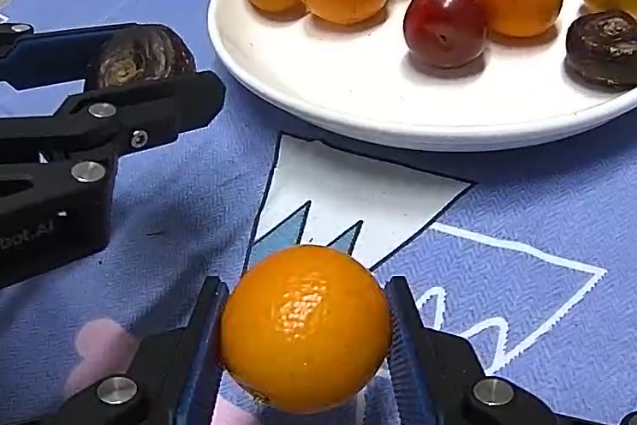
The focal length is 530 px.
> In the camera's image, would moving the dark brown fruit at x=144, y=52 straight to the left head it toward the small orange at x=306, y=319?
no
> Would a coin placed midway between the dark brown fruit at x=144, y=52 and the small orange at x=306, y=319 be on the right of the small orange at x=306, y=319 in the photo?
no
> In a depth map coloured red for near and blue for far, would the dark brown fruit at x=144, y=52 be redder than the small orange at x=306, y=319?
no
